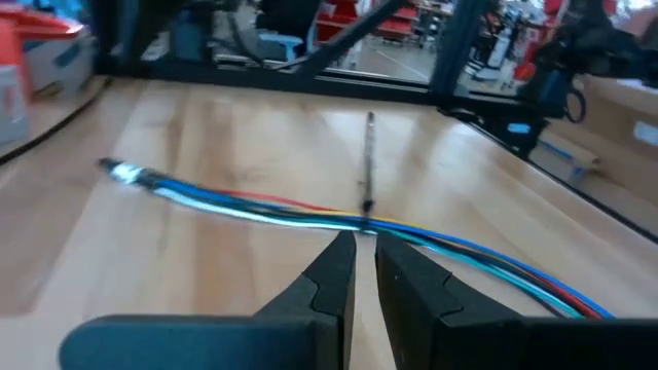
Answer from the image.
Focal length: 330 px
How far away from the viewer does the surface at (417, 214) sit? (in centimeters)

24.5 centimeters.

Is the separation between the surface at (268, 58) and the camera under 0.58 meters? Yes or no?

Yes.

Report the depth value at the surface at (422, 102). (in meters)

0.516 meters.

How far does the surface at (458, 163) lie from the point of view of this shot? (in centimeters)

34.4 centimeters.

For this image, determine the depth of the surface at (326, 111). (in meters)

0.409 meters.

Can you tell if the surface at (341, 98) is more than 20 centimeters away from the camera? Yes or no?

Yes.

